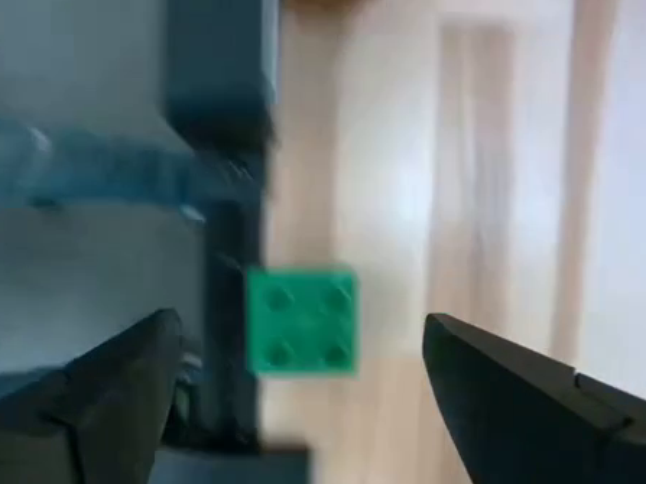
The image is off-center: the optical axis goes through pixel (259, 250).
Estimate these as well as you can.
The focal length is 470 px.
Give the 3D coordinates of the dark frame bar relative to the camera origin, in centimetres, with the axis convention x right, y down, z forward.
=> (-0.9, 0.9, 15.6)
